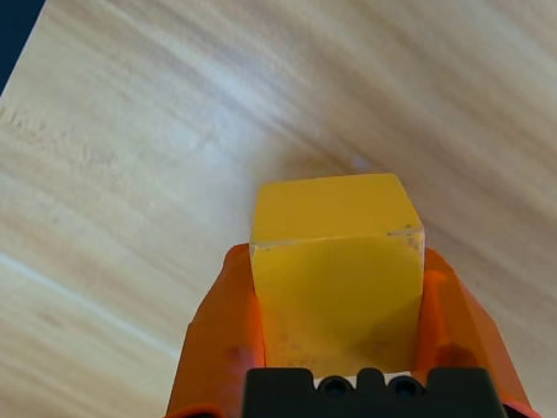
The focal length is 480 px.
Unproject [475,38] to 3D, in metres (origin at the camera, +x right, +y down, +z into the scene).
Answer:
(0.060, -0.052, 0.145)

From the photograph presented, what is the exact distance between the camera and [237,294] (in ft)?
0.379

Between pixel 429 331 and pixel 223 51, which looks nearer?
pixel 429 331

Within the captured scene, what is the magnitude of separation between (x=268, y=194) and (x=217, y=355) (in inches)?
2.01

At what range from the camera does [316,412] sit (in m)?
0.072

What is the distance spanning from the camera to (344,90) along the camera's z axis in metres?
0.153

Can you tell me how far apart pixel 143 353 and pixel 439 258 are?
121mm

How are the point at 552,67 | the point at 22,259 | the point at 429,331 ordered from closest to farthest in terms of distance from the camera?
the point at 429,331 → the point at 552,67 → the point at 22,259

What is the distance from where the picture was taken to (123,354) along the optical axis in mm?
189

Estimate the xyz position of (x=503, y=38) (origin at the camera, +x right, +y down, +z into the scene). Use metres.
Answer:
(0.069, -0.052, 0.145)

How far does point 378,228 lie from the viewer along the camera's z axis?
4.34 inches

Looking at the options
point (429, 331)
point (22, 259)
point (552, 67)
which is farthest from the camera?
point (22, 259)

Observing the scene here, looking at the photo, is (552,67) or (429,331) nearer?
(429,331)

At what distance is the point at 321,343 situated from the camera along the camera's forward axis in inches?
4.72

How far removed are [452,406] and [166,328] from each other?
0.134 m

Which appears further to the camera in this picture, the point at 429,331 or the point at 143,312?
the point at 143,312

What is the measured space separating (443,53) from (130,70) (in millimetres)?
97

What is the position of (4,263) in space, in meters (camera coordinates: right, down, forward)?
(-0.098, 0.020, 0.179)

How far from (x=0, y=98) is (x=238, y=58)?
0.077 metres

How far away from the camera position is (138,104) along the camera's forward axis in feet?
0.519

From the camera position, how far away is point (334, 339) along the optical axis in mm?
119

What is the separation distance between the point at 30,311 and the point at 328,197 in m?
0.128

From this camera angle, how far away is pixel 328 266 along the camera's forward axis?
0.111 meters
